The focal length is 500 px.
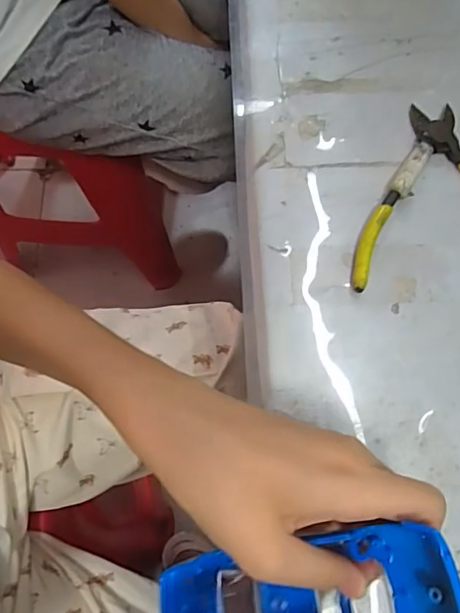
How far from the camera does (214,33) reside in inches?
25.45

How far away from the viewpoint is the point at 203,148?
628mm

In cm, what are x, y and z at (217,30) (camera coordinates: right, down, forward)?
(-1.5, -35.3, 64.2)

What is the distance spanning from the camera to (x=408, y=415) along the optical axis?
0.928 feet

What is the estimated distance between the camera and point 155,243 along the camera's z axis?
1002 millimetres

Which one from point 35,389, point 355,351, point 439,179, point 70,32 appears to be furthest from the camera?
point 70,32

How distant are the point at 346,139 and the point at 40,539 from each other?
0.486 m

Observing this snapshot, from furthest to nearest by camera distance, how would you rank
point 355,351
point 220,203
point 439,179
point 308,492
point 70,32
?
1. point 220,203
2. point 70,32
3. point 439,179
4. point 355,351
5. point 308,492

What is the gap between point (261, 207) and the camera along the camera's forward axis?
13.14 inches

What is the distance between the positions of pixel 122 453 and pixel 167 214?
0.769 metres

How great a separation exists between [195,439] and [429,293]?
0.184 metres

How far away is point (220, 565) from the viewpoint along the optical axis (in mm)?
243

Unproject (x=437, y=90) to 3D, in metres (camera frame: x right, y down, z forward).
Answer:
(0.150, -0.157, 0.354)

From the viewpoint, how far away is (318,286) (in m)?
0.310

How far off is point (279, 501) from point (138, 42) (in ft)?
1.824

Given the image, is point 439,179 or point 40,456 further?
point 40,456

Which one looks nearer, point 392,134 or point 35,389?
point 392,134

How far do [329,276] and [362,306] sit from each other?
2.8 centimetres

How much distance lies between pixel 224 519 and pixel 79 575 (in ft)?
1.296

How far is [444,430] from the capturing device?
279 mm

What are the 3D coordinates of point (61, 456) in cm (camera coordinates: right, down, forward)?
(-15.3, 13.7, 46.6)

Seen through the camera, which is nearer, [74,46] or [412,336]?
[412,336]

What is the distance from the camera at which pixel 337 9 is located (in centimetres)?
38.4
